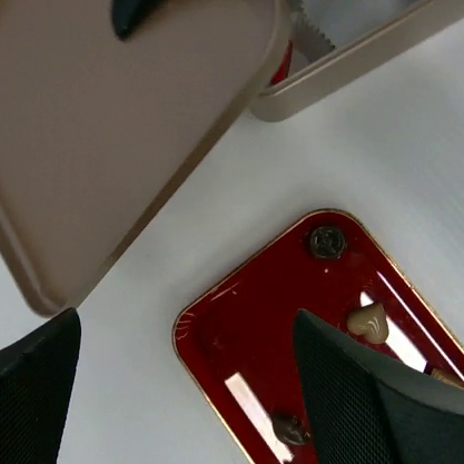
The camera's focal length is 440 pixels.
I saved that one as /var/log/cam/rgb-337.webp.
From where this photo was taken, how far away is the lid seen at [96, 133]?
It's roughly 20.5 centimeters from the lens.
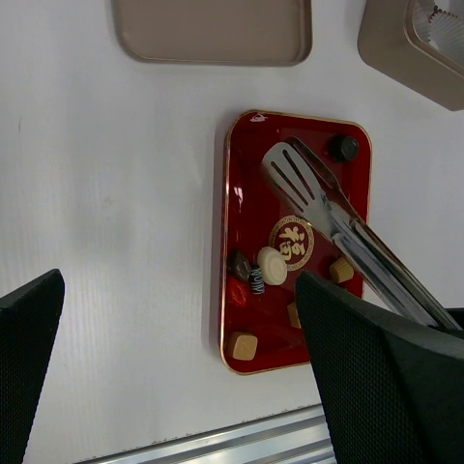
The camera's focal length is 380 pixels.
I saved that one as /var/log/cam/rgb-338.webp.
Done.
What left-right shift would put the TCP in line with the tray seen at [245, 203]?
Probably 5.8 centimeters right.
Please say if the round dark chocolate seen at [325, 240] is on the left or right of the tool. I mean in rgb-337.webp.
Pretty sure it's right.
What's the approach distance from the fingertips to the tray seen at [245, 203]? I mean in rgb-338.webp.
The tray seen at [245, 203]: 16.4 centimeters.
